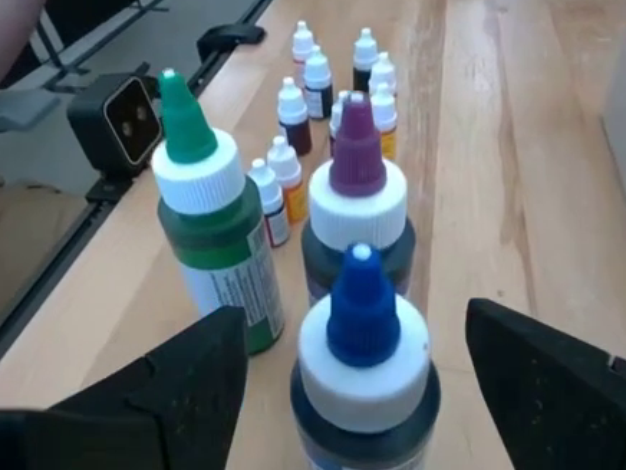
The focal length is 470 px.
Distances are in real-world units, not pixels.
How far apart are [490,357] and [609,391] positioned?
0.031m

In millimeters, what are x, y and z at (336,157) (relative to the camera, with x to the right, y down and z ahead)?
(6, -20, 119)

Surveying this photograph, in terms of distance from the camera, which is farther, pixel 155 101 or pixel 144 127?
pixel 155 101

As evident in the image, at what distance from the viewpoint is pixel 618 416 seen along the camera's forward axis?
6.1 centimetres

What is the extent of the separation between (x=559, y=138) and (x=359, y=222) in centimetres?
22.9

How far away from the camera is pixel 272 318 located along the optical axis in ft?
0.628

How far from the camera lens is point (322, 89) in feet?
1.019

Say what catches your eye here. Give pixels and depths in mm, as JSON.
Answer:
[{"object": "blue-topped bottle", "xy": [359, 352], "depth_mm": 85}]

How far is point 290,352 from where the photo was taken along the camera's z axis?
7.89 inches

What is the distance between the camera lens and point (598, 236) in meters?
0.232

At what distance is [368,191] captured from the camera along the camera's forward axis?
12.1cm

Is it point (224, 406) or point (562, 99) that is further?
point (562, 99)

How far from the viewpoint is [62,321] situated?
8.77 inches

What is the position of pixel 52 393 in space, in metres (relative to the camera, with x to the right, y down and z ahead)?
(-0.111, 0.067, 0.196)

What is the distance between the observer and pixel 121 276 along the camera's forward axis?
0.239m

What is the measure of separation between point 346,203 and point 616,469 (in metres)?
0.079

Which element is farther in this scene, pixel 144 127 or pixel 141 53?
pixel 141 53

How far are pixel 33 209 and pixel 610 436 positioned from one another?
707 millimetres
